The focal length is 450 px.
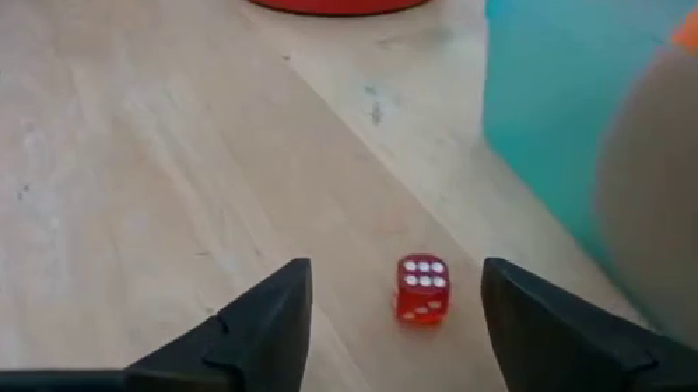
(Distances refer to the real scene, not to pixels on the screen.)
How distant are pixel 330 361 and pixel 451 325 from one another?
0.034 m

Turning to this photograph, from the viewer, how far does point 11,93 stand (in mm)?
208

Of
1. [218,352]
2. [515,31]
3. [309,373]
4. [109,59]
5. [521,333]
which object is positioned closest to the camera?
[218,352]

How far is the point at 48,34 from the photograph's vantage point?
9.86 inches

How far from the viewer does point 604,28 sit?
0.110 meters

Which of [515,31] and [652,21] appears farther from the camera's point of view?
[515,31]

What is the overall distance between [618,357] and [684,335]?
7.4cm

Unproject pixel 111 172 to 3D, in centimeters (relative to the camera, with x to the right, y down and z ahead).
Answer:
(-8.8, -0.8, 16.9)

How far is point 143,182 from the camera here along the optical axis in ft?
0.542

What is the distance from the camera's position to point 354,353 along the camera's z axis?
119mm

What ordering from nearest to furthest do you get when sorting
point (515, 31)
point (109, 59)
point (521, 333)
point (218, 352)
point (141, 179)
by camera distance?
point (218, 352), point (521, 333), point (515, 31), point (141, 179), point (109, 59)

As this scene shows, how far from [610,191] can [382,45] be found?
15.1 centimetres

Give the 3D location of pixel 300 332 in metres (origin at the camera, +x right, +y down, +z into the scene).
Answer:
(-0.010, 0.027, 0.090)

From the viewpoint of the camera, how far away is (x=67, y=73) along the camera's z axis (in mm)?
220

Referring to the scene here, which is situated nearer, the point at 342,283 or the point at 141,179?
the point at 342,283

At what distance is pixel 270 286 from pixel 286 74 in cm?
15.3

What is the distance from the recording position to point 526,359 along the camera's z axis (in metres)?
0.083

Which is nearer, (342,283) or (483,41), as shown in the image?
(342,283)

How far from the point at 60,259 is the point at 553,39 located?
161mm

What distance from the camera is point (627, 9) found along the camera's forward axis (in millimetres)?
105

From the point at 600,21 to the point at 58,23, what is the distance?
0.913 ft

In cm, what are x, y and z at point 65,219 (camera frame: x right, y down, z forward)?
(-9.5, 0.8, 15.3)

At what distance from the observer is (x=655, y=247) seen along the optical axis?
11.4cm
